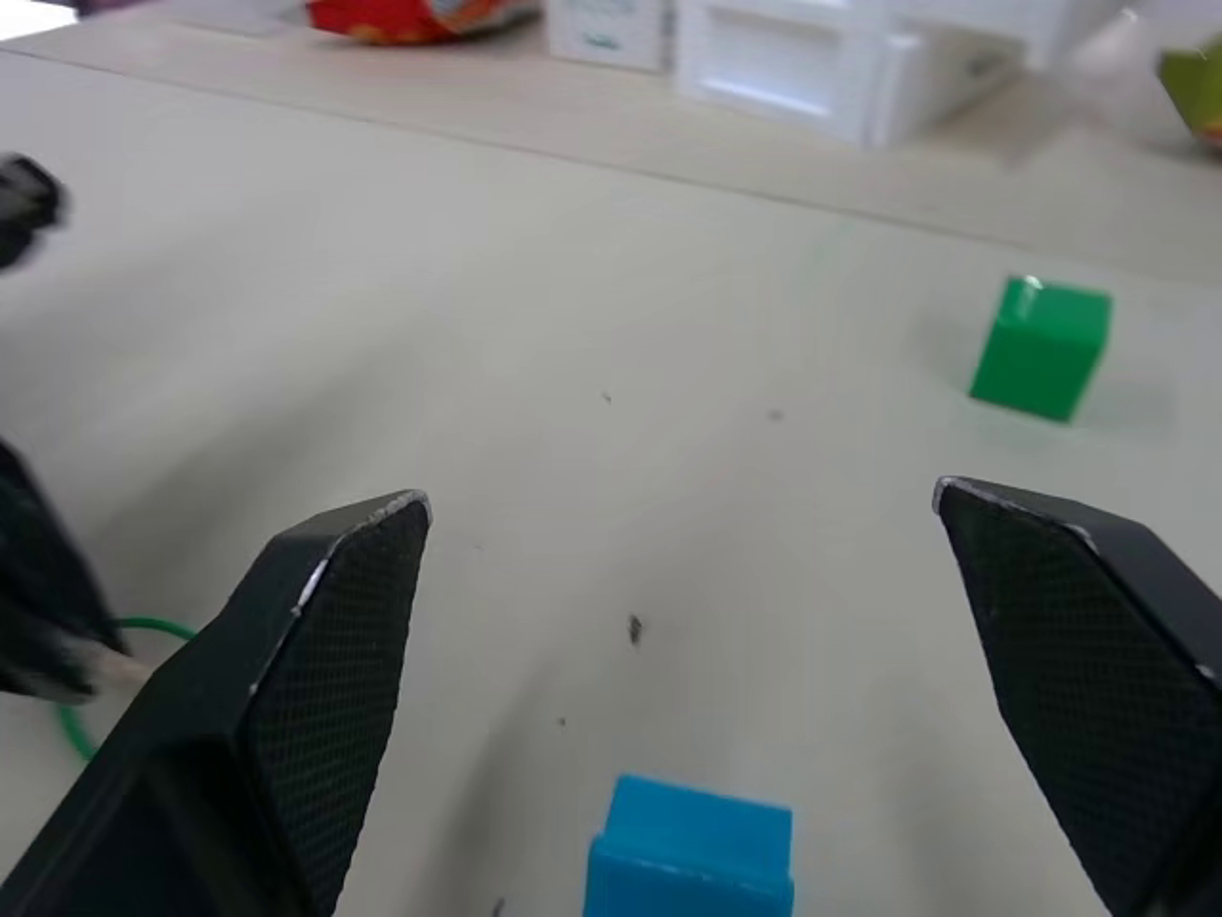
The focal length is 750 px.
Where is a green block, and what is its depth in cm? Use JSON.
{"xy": [1045, 344], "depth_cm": 20.8}
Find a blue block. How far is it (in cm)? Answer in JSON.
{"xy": [680, 851], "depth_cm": 9.9}
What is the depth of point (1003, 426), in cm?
21.4
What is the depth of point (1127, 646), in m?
0.066
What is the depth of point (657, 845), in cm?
10.0
